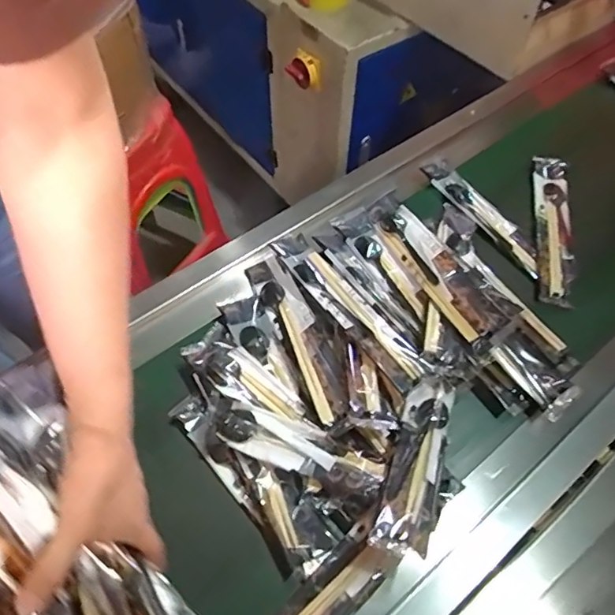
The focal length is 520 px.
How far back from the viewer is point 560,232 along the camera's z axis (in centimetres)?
69.1

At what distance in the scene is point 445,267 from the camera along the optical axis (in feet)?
1.943

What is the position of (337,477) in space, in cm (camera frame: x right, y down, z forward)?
(2.7, 14.9, 46.1)

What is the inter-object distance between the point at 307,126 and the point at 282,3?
0.232 meters

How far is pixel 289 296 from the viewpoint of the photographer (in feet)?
1.978

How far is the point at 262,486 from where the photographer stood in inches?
18.74

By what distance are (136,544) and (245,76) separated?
1.233m

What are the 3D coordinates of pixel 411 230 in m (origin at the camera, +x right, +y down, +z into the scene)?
(0.125, -0.092, 0.629)

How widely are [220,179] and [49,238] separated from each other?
4.368ft

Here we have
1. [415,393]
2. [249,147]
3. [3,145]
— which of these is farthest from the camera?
[249,147]

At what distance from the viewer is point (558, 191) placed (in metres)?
0.705

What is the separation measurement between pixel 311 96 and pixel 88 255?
840 millimetres

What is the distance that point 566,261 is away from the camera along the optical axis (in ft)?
2.109

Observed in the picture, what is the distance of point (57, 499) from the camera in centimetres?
35.9

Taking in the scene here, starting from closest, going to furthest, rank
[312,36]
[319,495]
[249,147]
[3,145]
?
[3,145]
[319,495]
[312,36]
[249,147]

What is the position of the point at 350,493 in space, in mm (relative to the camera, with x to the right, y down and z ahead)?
(38, 163, 459)

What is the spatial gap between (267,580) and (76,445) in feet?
0.701

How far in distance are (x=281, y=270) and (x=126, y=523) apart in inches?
13.20

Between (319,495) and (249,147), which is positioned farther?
(249,147)

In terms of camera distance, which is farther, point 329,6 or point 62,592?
point 329,6

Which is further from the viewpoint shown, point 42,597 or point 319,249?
point 319,249

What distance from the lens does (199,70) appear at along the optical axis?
1481mm

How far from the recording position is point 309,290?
582mm
